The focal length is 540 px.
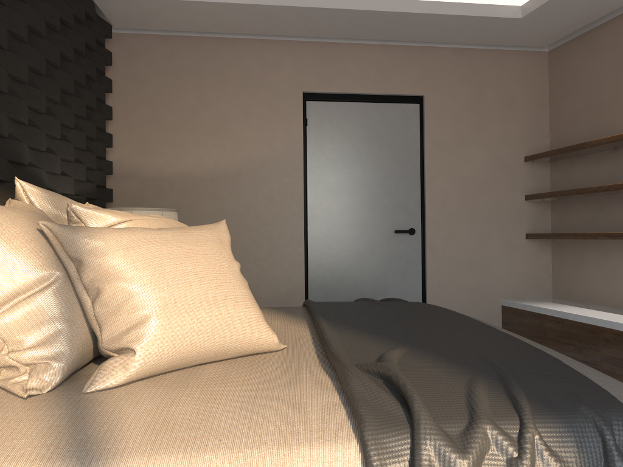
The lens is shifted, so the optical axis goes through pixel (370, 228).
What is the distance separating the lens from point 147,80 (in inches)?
161

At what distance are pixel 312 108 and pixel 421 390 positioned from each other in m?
3.52

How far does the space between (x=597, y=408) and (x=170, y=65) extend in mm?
3988

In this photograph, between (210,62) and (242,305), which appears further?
(210,62)

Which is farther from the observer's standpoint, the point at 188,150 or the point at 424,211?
the point at 424,211

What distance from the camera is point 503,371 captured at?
3.99 feet

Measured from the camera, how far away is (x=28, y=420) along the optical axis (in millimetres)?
1003

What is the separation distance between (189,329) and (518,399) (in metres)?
0.75

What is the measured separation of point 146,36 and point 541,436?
414cm

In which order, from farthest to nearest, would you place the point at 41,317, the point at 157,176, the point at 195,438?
the point at 157,176
the point at 41,317
the point at 195,438

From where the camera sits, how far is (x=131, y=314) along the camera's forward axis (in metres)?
1.21

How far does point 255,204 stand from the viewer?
166 inches

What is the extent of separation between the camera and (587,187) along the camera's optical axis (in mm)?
3834

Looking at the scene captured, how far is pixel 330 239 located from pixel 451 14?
193 centimetres

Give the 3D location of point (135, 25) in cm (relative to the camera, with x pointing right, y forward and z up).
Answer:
(-173, 394, 149)

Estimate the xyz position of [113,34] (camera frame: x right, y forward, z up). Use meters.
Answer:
(-1.95, 4.06, 1.47)

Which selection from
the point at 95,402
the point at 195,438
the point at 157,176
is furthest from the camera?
the point at 157,176

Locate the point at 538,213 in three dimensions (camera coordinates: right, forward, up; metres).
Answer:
(1.44, 4.56, 0.13)

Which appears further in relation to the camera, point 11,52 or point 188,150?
point 188,150

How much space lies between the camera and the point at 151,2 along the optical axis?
11.6 ft

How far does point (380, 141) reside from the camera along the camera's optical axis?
4.42 m

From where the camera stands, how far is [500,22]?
395cm

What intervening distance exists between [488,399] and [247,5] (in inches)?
130
